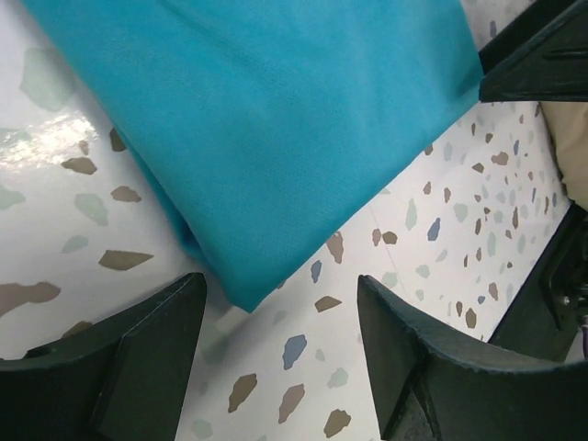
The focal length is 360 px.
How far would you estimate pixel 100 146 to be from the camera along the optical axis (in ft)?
0.426

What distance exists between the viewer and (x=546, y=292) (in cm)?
35.5

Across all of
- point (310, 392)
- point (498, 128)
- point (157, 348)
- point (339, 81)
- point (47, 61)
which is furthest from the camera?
point (498, 128)

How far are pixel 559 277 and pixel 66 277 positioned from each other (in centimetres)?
42.0

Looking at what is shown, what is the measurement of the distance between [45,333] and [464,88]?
0.264 m

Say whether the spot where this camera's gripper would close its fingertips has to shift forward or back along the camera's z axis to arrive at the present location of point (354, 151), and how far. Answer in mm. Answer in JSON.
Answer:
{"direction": "forward", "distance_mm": 26}

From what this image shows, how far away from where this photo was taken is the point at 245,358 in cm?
16.6

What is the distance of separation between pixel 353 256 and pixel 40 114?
0.157m

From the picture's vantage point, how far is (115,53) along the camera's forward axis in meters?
0.118

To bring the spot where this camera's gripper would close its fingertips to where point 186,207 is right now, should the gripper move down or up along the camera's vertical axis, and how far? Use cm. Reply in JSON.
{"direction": "up", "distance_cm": 3.0}

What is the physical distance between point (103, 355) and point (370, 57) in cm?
17.6

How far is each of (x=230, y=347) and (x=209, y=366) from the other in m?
0.011

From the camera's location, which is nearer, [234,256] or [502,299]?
[234,256]

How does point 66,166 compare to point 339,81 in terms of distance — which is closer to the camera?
point 66,166

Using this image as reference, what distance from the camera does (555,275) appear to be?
355mm

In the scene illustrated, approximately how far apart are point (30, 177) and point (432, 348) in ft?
0.432

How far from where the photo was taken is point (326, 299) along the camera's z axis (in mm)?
195

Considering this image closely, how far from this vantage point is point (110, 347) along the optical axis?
2.97 inches

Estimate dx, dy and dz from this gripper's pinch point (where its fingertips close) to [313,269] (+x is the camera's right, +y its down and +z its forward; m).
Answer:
(0.015, 0.000, 0.041)

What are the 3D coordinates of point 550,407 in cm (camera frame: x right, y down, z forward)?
(3.0, 2.2, 4.2)

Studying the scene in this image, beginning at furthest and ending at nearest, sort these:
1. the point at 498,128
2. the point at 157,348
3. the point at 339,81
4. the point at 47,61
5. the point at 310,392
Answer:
the point at 498,128 > the point at 310,392 > the point at 339,81 > the point at 47,61 > the point at 157,348

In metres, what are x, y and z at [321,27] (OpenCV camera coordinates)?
(0.010, -0.091, 0.166)

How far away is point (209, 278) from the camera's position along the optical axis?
0.510 ft

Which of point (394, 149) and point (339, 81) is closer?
point (339, 81)

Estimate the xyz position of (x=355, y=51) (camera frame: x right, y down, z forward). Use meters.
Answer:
(0.027, -0.085, 0.177)

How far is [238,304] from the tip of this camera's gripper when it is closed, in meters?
0.019

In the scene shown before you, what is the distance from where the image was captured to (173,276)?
0.146 metres
